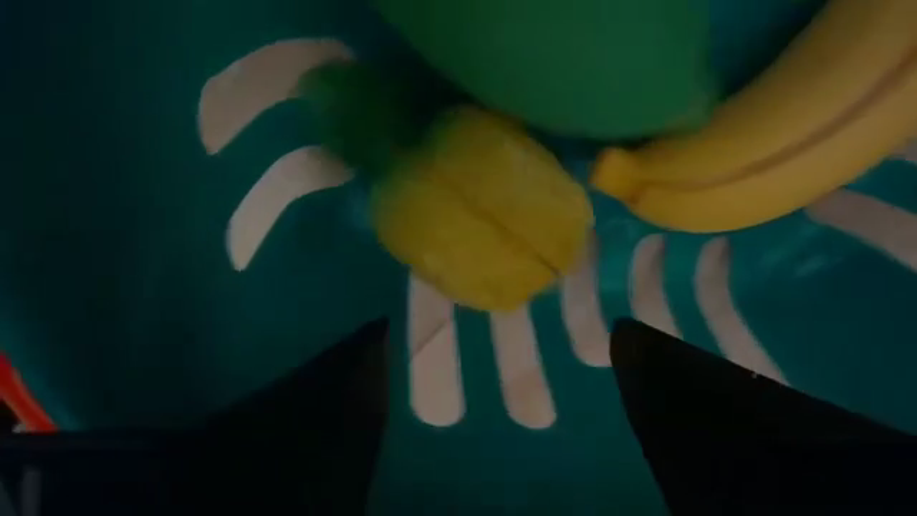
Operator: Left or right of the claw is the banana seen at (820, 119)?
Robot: Right.
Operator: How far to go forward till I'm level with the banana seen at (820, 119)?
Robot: 0.020 m.
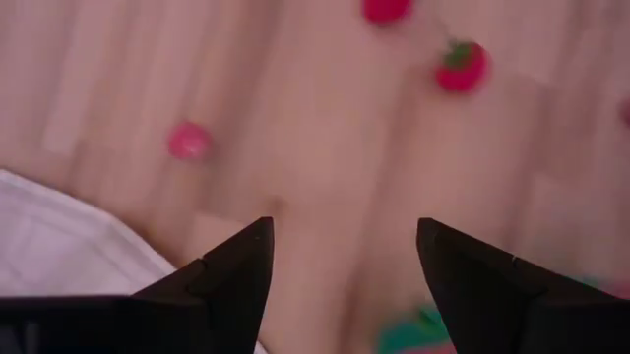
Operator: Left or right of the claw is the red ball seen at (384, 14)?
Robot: Right.
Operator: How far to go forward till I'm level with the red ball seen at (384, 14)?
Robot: 0.183 m.
